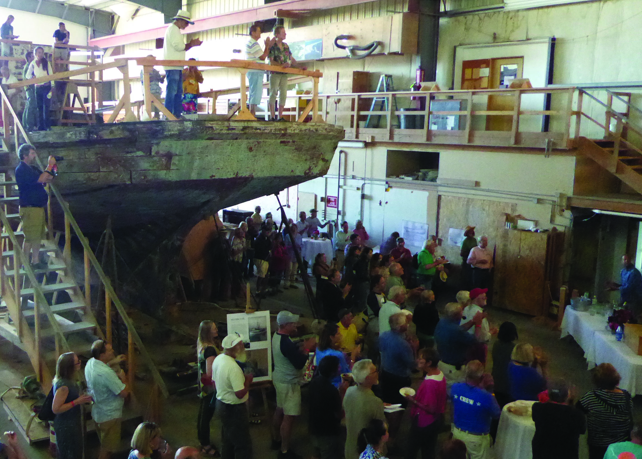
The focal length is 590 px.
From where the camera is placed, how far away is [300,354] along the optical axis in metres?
6.44

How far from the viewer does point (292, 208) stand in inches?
726

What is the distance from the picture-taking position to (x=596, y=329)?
911 cm

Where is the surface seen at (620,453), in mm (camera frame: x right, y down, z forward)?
(2402, 1795, 4727)

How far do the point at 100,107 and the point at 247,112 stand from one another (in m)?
3.72

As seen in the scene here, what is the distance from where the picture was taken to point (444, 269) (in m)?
13.2

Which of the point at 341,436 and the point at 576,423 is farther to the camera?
the point at 341,436

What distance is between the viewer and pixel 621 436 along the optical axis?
5.49 metres

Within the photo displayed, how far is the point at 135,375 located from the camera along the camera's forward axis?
854 cm

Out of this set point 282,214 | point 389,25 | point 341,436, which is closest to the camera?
point 341,436

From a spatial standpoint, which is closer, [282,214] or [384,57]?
[282,214]

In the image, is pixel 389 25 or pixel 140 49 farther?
pixel 140 49

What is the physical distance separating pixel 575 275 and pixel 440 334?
7.44 meters

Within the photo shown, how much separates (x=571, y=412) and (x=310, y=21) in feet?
54.1

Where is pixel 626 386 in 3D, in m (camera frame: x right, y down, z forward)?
(4.11, 2.11, 7.91)

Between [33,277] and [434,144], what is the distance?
999 cm

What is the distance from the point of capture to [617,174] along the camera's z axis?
451 inches

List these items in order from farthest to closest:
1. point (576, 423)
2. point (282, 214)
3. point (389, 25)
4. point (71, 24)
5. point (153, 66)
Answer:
point (71, 24)
point (389, 25)
point (282, 214)
point (153, 66)
point (576, 423)

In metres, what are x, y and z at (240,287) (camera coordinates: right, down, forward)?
(-1.81, 1.31, 13.27)

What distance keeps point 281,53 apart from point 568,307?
6.58 meters

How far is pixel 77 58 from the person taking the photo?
2881 centimetres

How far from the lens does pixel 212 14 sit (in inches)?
879

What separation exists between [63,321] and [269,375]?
2.76 meters
